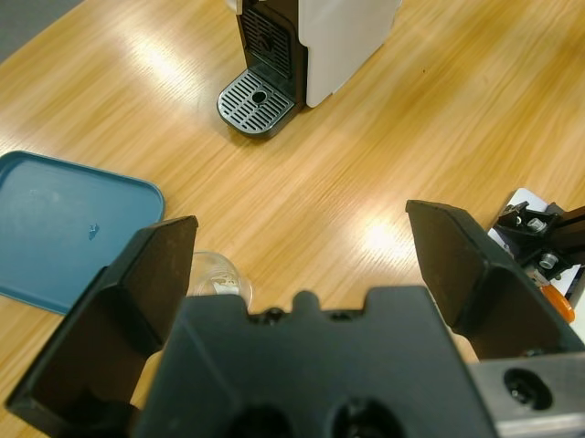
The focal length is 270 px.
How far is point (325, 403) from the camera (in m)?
0.041
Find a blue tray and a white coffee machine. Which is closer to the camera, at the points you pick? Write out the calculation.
Blue tray: at (69, 214), depth ≈ 32.8 cm
White coffee machine: at (305, 46), depth ≈ 26.7 cm
Compare the depths: 26.7 < 32.8
Answer: white coffee machine
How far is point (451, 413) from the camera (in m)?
0.039
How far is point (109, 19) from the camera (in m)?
0.408
